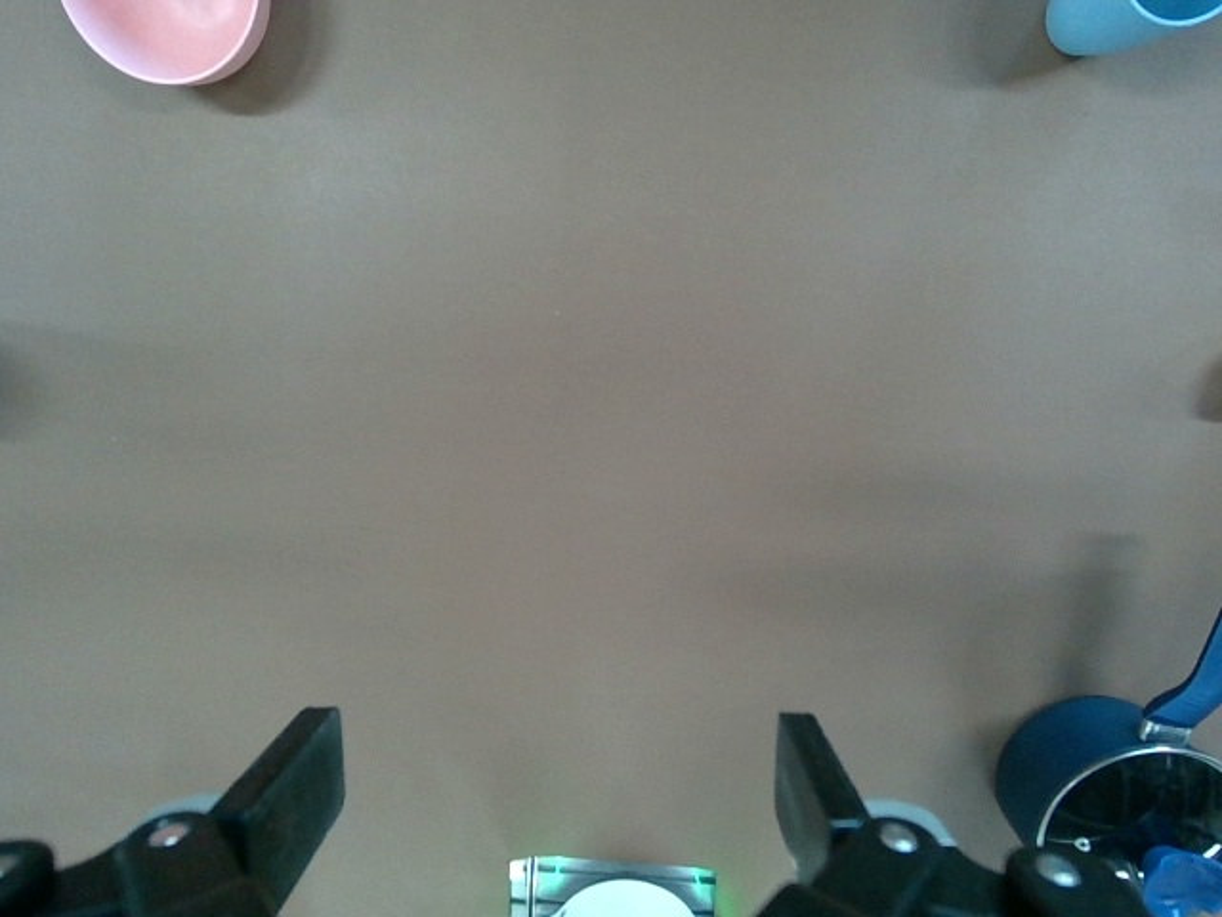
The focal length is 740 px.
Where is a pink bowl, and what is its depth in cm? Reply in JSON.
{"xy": [165, 37], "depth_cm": 51.8}
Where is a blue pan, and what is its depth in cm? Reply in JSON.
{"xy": [1068, 755], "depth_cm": 59.3}
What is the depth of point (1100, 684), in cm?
64.2
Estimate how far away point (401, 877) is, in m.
0.72
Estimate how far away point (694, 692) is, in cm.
65.6
